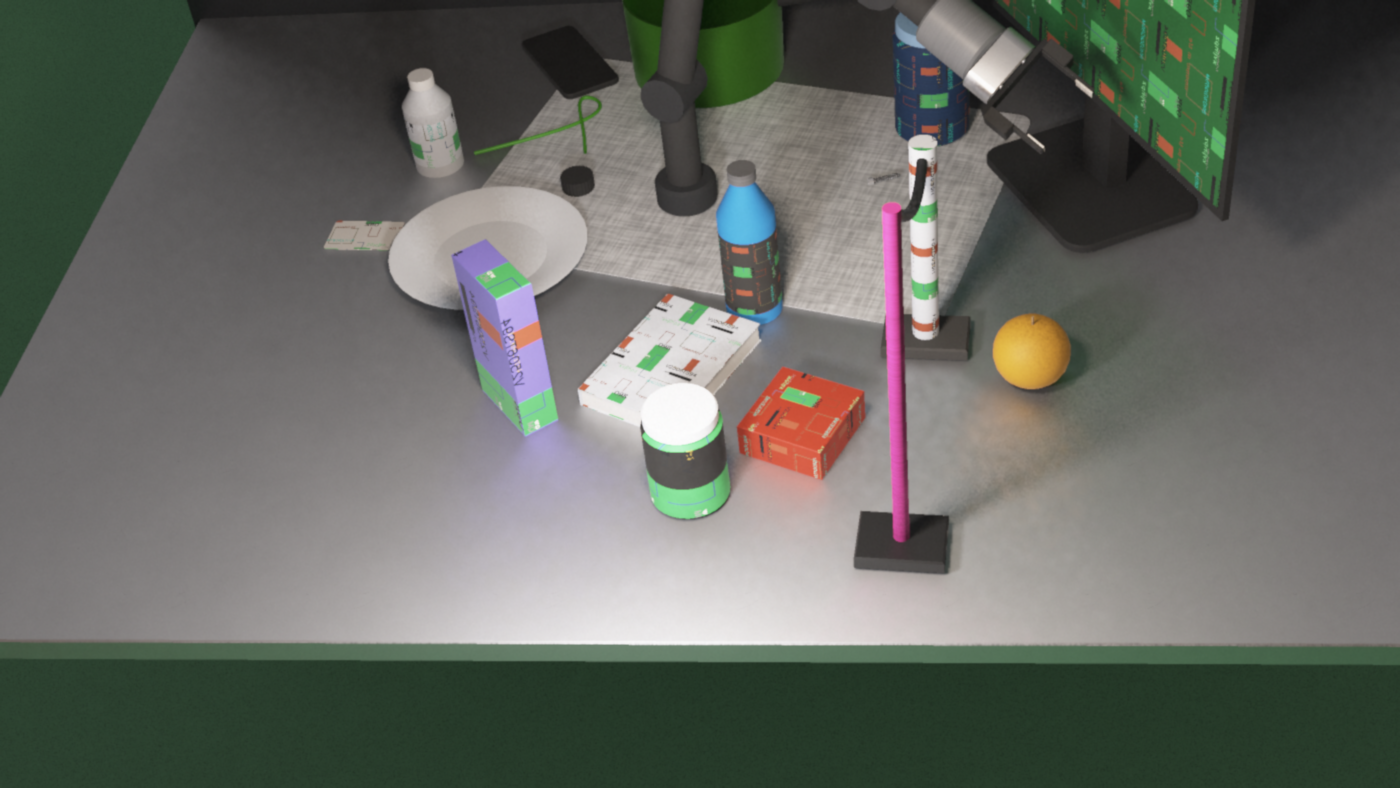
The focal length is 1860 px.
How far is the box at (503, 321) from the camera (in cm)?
192.5
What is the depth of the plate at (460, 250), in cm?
213.0
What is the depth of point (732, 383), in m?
1.951
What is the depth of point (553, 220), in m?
2.172
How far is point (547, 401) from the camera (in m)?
1.910
